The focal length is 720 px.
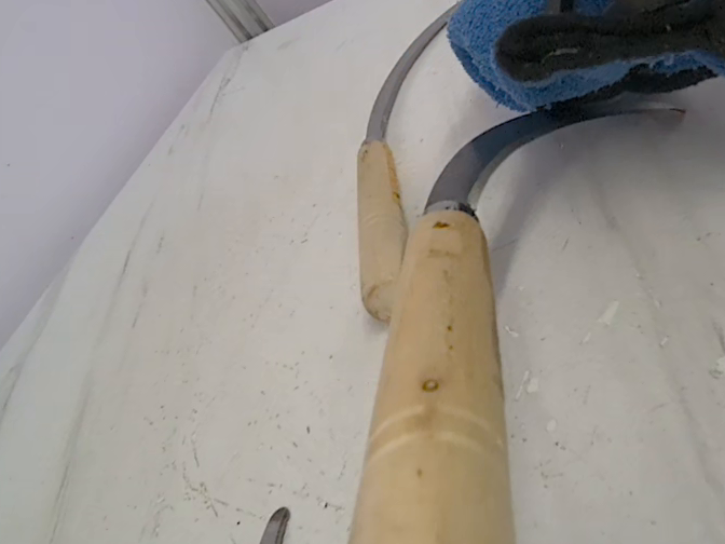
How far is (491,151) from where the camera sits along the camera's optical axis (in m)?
0.351

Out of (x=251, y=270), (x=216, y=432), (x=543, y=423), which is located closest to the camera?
(x=543, y=423)

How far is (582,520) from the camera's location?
21.3 centimetres

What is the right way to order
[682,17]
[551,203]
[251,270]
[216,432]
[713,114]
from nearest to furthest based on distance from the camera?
[682,17] → [713,114] → [551,203] → [216,432] → [251,270]

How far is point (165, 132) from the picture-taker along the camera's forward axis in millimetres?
774

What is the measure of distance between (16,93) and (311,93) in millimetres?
282

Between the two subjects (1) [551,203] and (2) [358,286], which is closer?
(1) [551,203]

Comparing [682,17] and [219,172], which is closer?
[682,17]

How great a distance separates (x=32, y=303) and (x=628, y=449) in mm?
574

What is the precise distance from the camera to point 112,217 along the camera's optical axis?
2.192 ft

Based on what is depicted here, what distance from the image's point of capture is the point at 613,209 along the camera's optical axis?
0.282 meters

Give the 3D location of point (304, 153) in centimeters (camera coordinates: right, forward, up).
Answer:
(-3.8, 50.4, 7.8)

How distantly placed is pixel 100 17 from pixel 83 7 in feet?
0.058

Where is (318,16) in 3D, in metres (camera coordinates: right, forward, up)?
(-0.040, 0.694, 0.233)

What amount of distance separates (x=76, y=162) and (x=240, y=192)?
0.250 metres

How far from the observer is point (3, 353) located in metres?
0.608

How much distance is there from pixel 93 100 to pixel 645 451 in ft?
2.120

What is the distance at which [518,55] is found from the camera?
0.767 feet

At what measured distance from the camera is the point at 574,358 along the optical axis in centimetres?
25.1

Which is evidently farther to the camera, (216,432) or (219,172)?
(219,172)

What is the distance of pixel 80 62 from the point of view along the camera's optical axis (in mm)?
717

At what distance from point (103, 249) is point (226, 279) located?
0.213 metres

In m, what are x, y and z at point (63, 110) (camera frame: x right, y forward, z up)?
(-0.274, 0.699, 0.144)
